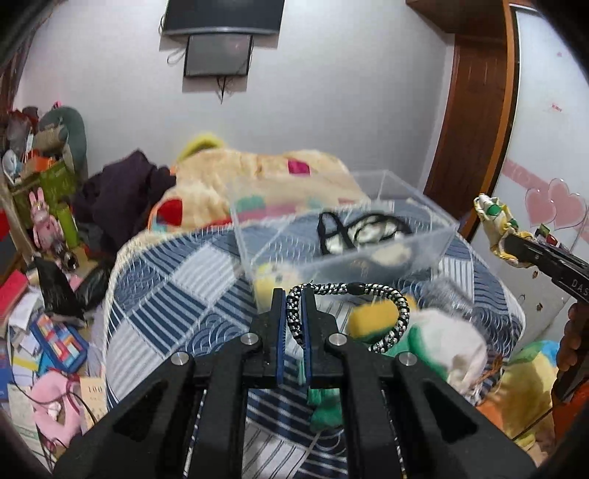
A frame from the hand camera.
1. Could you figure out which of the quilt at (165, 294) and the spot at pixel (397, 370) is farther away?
quilt at (165, 294)
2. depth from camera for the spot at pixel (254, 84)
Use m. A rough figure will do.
1.19
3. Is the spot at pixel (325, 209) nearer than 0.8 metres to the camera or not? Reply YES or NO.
YES
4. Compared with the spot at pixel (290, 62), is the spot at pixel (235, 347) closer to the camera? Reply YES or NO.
YES
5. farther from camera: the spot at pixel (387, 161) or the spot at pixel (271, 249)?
spot at pixel (387, 161)
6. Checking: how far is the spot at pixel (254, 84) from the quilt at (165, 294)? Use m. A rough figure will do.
1.44
